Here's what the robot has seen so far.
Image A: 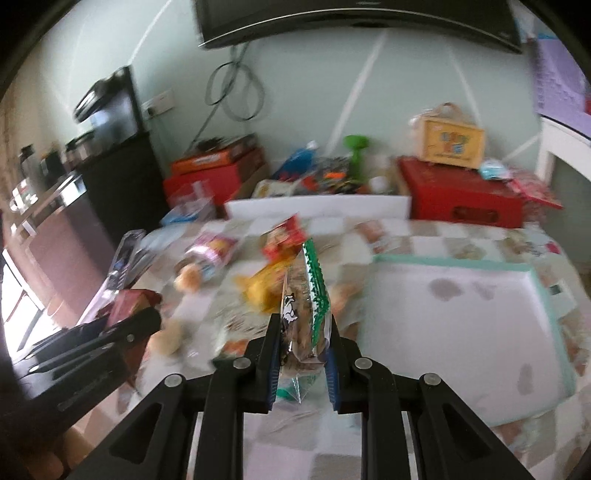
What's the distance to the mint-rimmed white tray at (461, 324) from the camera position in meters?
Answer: Roughly 0.223 m
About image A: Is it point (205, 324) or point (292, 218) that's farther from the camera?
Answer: Point (292, 218)
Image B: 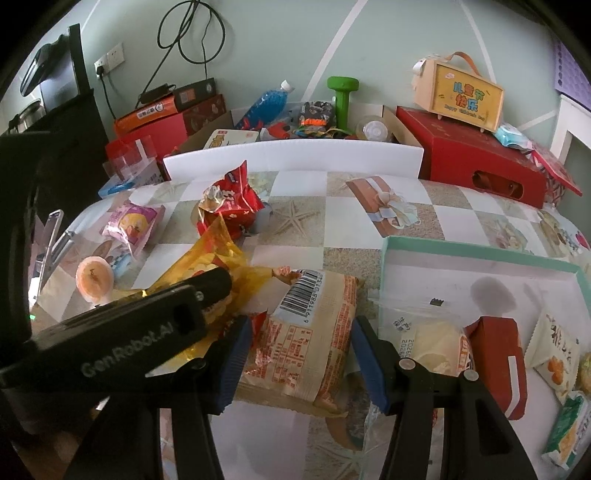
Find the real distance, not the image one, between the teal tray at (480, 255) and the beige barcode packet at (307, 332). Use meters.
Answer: Roughly 0.161 m
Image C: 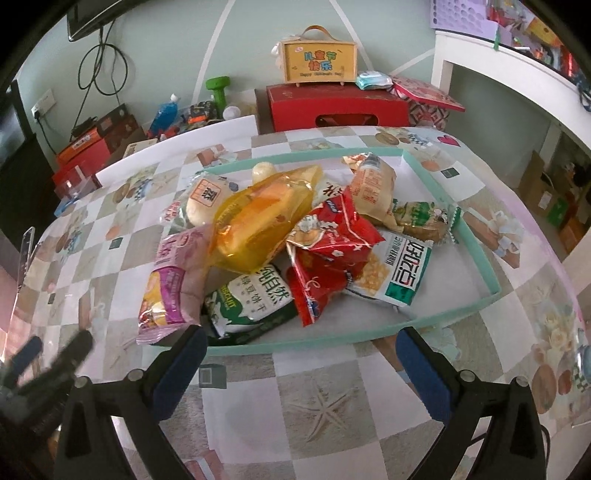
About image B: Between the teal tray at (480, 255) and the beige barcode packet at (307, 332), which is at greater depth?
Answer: The teal tray
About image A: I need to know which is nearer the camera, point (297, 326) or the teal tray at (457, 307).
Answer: Point (297, 326)
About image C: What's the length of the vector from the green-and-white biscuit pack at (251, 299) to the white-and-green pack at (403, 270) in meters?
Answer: Roughly 0.112 m
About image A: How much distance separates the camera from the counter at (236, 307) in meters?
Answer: Roughly 0.307 m
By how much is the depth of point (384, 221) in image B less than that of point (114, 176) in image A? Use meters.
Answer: 0.255 m
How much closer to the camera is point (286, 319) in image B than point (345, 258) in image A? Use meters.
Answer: 0.233 m
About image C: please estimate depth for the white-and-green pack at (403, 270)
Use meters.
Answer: Roughly 0.155 m
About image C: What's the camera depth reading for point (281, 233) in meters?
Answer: Roughly 0.156 m
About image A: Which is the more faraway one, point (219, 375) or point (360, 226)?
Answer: Point (360, 226)
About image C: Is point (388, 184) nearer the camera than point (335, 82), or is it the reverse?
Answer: Point (388, 184)
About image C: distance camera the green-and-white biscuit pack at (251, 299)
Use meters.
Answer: Roughly 0.157 m
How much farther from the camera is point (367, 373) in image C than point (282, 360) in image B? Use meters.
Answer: 0.038 m
